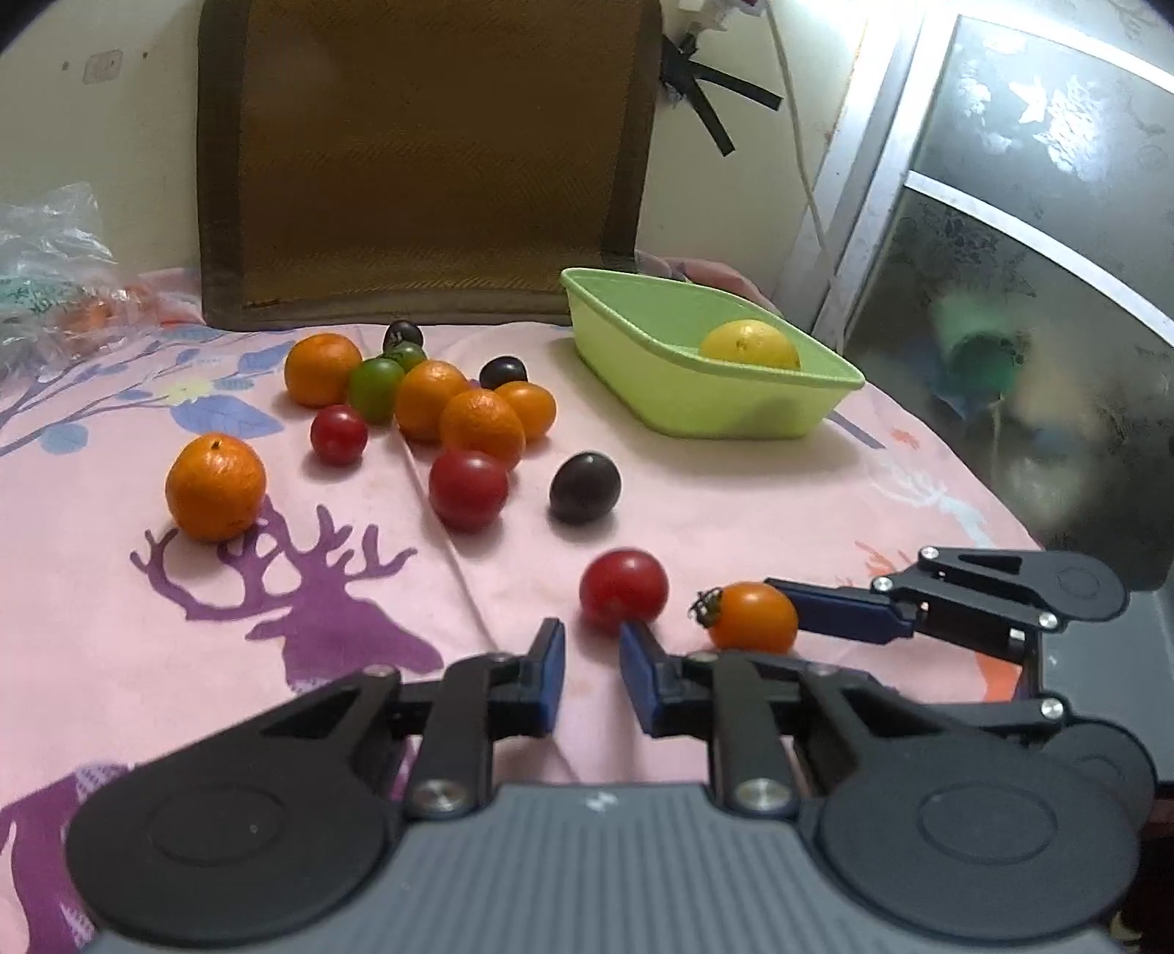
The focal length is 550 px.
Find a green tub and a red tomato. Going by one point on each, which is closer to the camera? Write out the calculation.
Green tub: at (734, 399), depth ~ 29.1 cm
Red tomato: at (624, 588), depth ~ 17.1 cm
Comparison: 17.1 < 29.1
Answer: red tomato
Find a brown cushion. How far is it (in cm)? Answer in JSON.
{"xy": [432, 146], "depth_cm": 34.8}
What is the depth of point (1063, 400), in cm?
42.4
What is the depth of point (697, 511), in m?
0.255
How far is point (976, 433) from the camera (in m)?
0.523
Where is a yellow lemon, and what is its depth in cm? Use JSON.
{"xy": [750, 344], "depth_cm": 29.8}
